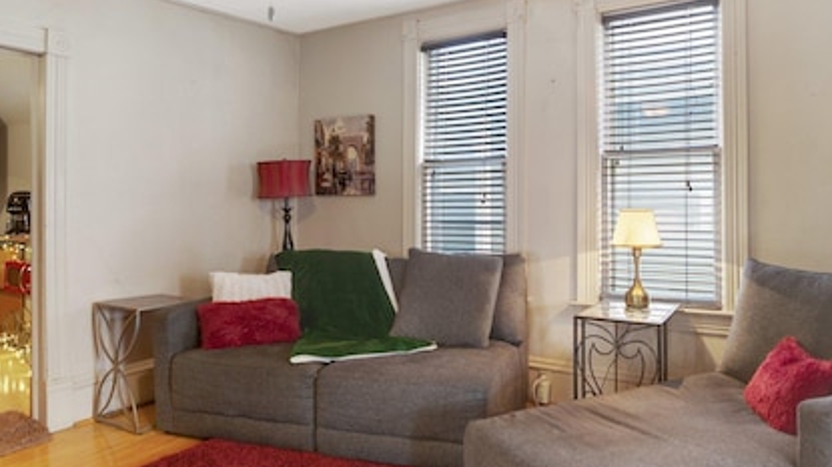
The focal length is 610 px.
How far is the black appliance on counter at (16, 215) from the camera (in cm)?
498.8
